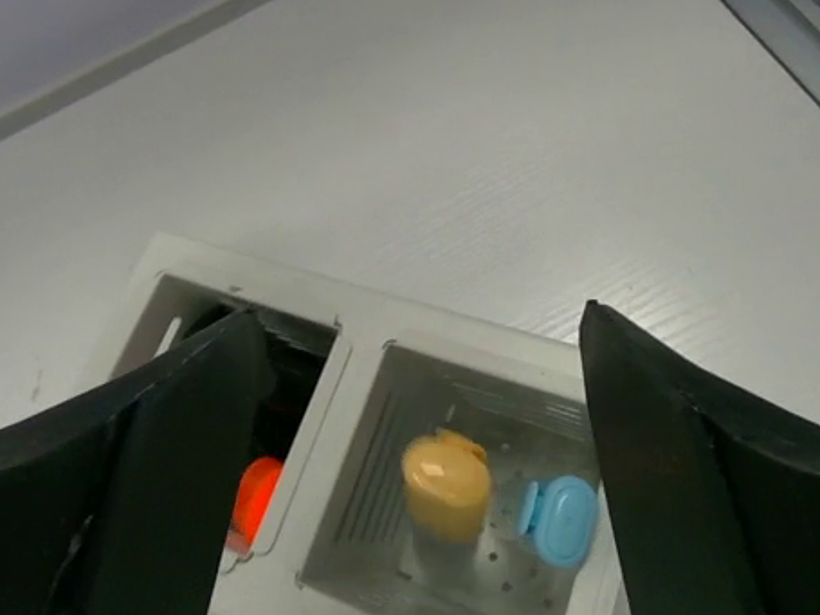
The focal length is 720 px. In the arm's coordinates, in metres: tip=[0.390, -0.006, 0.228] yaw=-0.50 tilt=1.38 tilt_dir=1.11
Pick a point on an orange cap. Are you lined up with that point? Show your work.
Orange cap: pixel (258, 480)
Spot straight below the gripper: (533, 485)
Offset right in the image: about -0.074 m
Offset up in the image: about -0.014 m
Image right, in the arm's axes = (cos(yaw), sin(yaw)) = (cos(-0.50), sin(-0.50)) = (0.878, -0.479)
Image up, in the arm's axes = (-sin(yaw), cos(yaw)) = (0.479, 0.878)
Move = offset right * image right + offset up * image up = -0.074 * (0.878, -0.479) + (-0.014) * (0.479, 0.878) = (-0.072, 0.023) m
New position = tip + move = (0.390, -0.006) + (-0.072, 0.023) = (0.318, 0.017) m
Length of the move = sqrt((-0.072)^2 + 0.023^2) = 0.076 m
Lined up (within 0.02 m)? 0.076 >= 0.02, so no
